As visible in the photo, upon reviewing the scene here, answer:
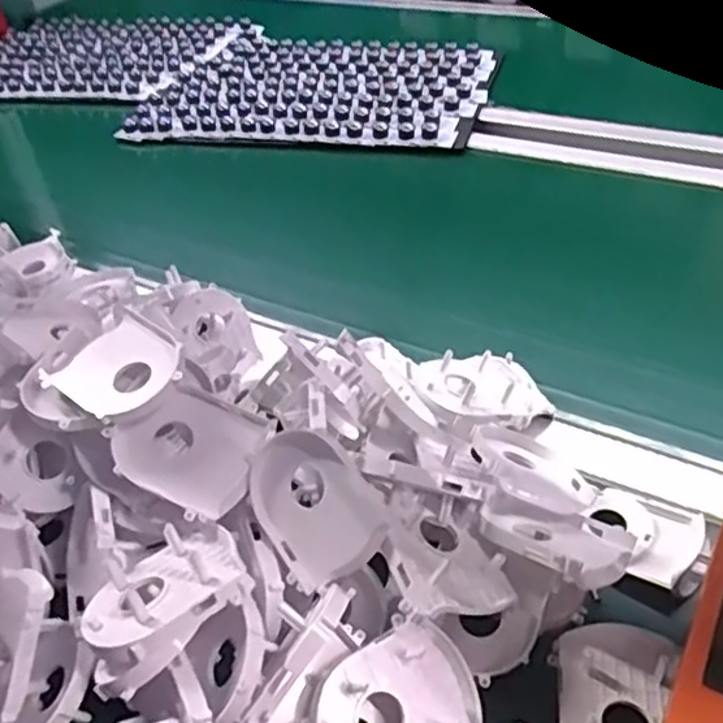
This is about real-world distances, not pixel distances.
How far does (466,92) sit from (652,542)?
26.61 inches

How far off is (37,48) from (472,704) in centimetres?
120.3

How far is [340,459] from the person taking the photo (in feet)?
1.28

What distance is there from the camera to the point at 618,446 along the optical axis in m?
0.53

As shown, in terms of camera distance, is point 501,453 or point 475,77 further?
point 475,77

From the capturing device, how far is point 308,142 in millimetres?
896

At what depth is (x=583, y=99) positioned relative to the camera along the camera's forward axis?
48.92 inches

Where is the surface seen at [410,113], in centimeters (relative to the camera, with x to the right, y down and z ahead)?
(6.0, -30.5, 90.3)

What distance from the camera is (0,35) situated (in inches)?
47.42

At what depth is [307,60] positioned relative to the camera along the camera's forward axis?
106.6cm

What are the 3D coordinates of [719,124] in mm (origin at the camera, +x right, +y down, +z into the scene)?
(590, -391, 1207)

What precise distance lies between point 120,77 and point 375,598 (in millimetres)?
937

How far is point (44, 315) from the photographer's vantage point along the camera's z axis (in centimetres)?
51.5

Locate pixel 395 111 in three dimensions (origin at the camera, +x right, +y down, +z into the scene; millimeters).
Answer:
(43, -312, 914)

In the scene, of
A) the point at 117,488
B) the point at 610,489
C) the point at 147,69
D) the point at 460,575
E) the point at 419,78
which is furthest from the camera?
the point at 147,69

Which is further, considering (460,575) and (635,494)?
(635,494)

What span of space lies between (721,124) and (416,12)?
1.818ft

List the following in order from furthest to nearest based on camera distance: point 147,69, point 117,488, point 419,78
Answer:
1. point 147,69
2. point 419,78
3. point 117,488

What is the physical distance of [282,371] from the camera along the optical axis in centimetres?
53.2

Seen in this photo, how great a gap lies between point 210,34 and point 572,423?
0.95m

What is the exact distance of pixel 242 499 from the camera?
0.42 m

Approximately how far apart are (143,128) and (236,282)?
0.26 meters
